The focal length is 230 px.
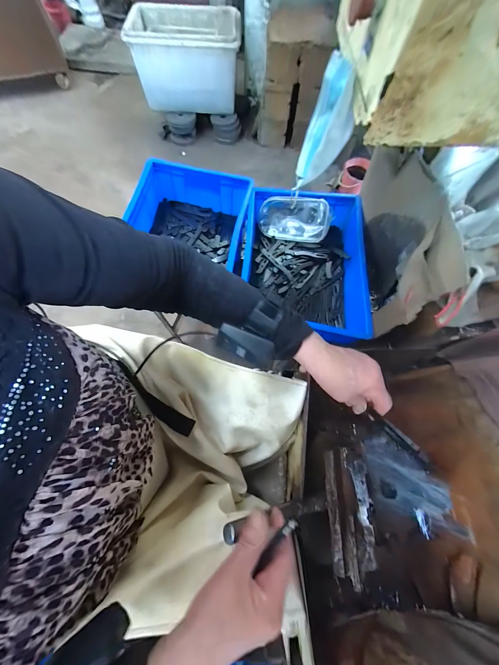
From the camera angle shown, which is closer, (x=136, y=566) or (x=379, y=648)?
(x=136, y=566)

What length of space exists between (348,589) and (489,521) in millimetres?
314

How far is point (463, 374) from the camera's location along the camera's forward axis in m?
0.323

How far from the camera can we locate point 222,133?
1693 mm

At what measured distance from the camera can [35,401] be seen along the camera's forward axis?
6.64 inches

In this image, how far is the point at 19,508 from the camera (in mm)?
150

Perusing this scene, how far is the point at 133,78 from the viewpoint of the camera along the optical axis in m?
1.771

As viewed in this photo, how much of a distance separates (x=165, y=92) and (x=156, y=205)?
57.12 inches

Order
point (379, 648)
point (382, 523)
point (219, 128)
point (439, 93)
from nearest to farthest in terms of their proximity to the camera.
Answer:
point (439, 93) → point (379, 648) → point (382, 523) → point (219, 128)

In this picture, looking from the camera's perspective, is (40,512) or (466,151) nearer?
(40,512)

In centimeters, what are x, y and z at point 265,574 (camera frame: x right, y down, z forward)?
(1.5, 22.7, 21.6)

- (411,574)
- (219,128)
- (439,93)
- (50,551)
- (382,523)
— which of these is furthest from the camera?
(219,128)

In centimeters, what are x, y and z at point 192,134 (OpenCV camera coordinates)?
(-41.4, -143.6, 166.9)

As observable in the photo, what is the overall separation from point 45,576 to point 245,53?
2.763 meters

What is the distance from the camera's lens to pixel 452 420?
35.4cm

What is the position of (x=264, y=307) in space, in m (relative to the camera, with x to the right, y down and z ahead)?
(0.019, -0.031, 0.287)

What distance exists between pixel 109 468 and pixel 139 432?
4.1 cm

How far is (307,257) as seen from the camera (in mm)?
653

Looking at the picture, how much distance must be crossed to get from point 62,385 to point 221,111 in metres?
2.227

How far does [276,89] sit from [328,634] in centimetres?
228.1

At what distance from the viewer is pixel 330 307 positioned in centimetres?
62.0

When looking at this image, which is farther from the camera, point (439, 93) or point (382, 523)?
point (382, 523)

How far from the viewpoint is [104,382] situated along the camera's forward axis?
209mm
